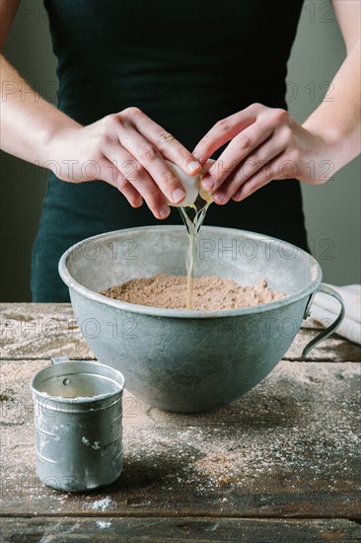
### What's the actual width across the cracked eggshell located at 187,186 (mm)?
I'd say 46 millimetres.

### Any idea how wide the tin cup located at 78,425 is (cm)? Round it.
I'd estimate 7 centimetres.

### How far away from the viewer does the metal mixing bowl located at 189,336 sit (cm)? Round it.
101 centimetres.

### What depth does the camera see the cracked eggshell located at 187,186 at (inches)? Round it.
It's about 43 inches away.

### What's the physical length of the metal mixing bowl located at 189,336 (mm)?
That's around 252 millimetres.

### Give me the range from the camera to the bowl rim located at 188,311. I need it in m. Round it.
Roughly 1.00 metres.

